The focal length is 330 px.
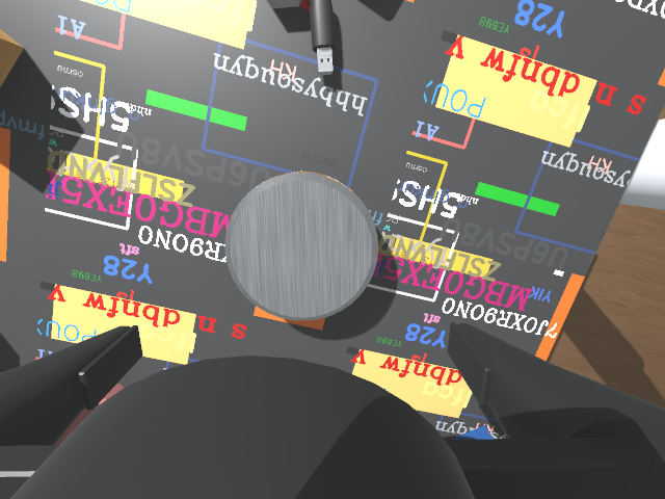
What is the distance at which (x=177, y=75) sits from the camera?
0.621 feet

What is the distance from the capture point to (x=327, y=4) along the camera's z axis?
0.174m

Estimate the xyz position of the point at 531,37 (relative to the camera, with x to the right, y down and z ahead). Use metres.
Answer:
(0.115, -0.122, 0.193)

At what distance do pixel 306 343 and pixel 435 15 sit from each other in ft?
0.711

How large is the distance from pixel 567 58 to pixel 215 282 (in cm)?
25.4

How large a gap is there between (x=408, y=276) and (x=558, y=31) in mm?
167

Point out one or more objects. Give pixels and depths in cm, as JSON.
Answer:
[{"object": "plug", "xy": [322, 33], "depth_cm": 17.7}, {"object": "can", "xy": [301, 246], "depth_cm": 18.1}]

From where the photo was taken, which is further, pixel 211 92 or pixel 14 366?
pixel 14 366

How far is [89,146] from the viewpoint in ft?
0.644

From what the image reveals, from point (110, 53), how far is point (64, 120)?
47 mm

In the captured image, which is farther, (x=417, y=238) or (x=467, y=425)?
(x=467, y=425)

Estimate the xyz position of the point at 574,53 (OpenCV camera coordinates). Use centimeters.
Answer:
(14.2, -11.5, 19.6)

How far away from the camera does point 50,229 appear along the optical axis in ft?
0.679

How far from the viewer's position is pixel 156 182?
0.666 feet

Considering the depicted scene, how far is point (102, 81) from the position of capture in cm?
18.8

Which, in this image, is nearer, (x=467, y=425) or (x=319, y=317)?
(x=319, y=317)

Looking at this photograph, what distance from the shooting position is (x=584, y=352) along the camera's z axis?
3.394 ft

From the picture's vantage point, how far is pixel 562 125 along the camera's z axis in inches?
8.11
